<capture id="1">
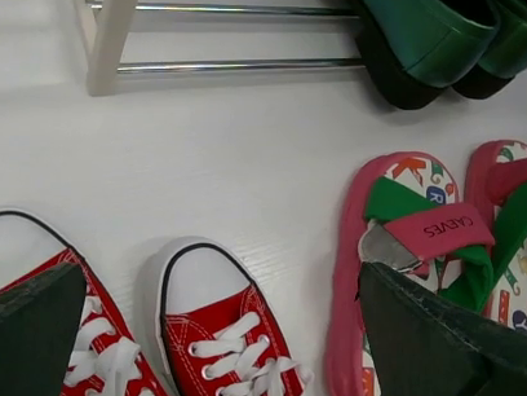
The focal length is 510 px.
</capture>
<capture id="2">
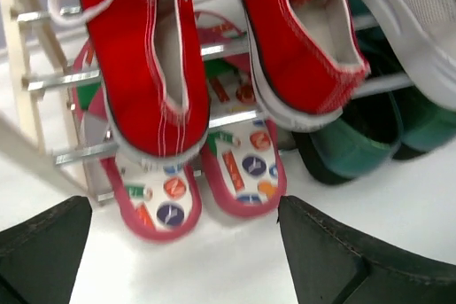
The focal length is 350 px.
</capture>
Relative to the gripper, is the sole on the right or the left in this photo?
right

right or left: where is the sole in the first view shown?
right

